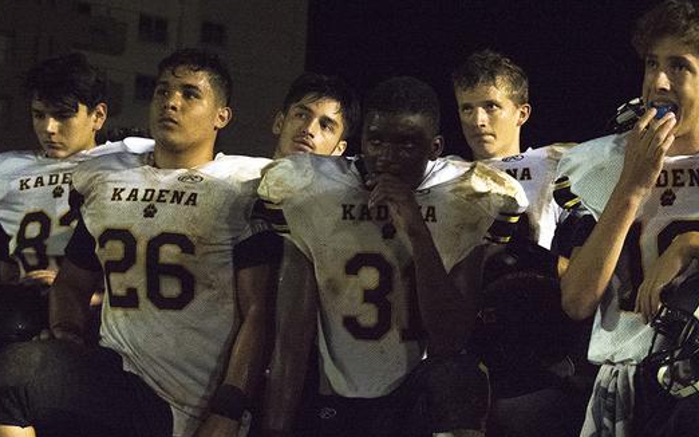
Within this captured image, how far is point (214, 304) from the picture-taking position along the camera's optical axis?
457 cm

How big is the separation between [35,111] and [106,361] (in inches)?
56.8

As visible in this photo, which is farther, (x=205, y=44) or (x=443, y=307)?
(x=205, y=44)

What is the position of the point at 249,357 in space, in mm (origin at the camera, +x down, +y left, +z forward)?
(436, 313, 4375)

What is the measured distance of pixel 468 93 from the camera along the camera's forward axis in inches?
217

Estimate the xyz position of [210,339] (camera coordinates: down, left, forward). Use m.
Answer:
(0.40, 0.45, 4.55)

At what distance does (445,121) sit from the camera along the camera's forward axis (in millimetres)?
12618

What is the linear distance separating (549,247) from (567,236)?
0.70 meters

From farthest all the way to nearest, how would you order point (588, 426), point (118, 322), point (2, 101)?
point (2, 101) > point (118, 322) > point (588, 426)

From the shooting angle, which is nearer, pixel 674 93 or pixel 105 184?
pixel 674 93

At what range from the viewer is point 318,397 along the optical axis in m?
4.42

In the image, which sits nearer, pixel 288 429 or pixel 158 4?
pixel 288 429

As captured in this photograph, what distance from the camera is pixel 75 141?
5.52 m

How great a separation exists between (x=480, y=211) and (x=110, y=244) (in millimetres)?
1232

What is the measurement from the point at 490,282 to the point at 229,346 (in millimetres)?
880

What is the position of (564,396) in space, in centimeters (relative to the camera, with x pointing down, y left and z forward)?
(54, -65, 421)

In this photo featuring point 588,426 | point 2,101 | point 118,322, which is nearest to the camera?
point 588,426

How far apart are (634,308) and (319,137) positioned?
205 cm

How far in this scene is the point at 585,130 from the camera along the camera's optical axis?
12283 mm

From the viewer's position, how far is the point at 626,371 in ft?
12.3

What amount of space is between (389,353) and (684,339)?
1110 millimetres

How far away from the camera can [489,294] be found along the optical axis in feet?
14.4

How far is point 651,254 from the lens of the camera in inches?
151
